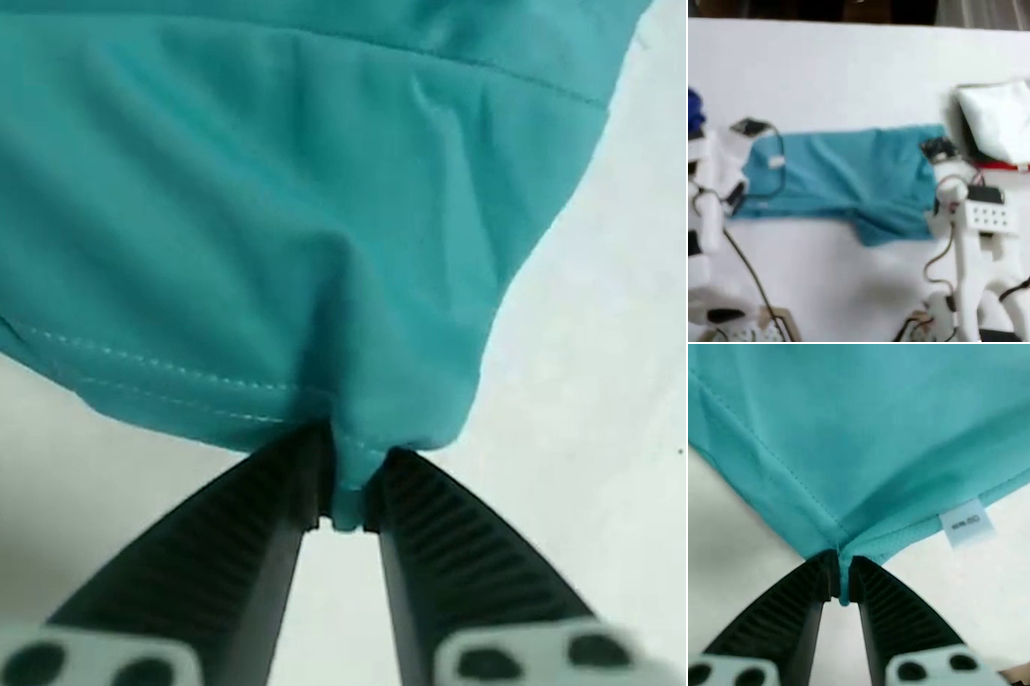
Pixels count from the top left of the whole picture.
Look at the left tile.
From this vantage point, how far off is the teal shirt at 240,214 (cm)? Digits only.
13.6
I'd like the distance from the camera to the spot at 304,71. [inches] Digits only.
5.2
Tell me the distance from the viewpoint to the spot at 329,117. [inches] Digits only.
5.3
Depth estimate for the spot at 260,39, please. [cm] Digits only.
13.0
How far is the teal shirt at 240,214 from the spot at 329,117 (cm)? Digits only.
2.6
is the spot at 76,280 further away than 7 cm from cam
yes
